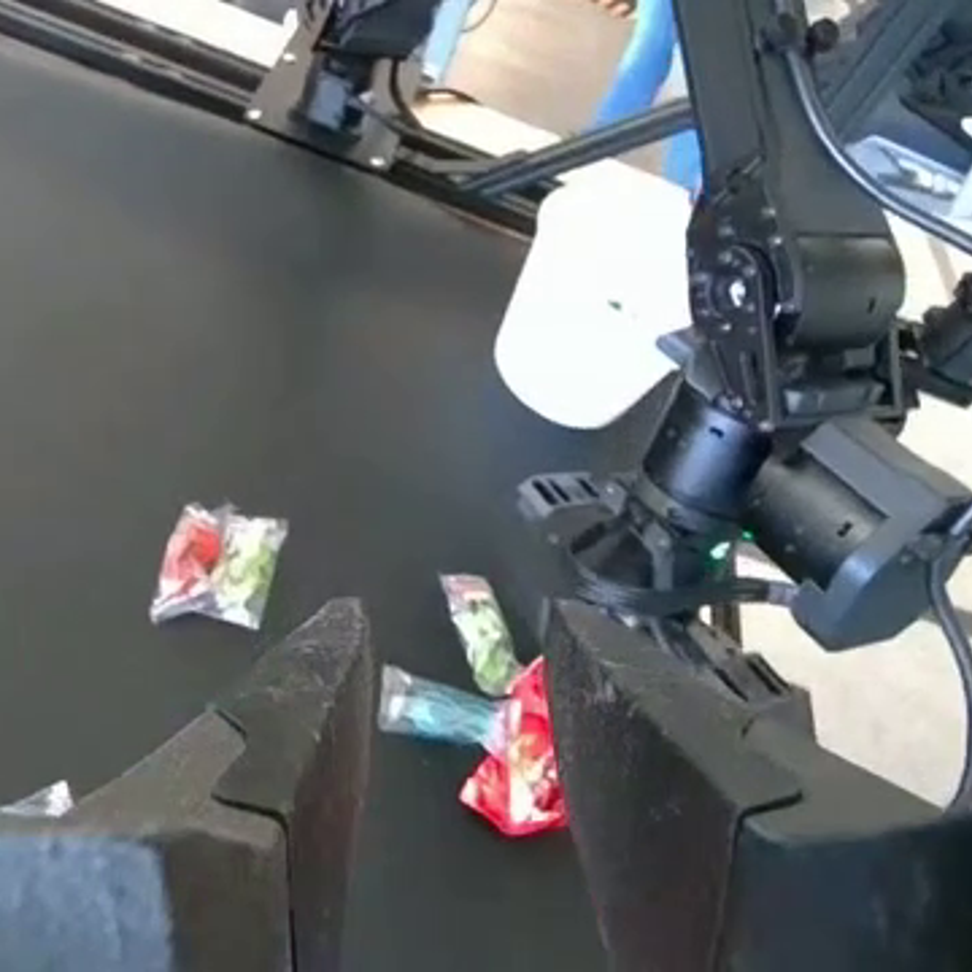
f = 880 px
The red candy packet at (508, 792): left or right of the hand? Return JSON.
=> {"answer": "right"}
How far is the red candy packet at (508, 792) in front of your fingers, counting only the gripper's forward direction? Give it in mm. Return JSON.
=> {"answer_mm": 272}
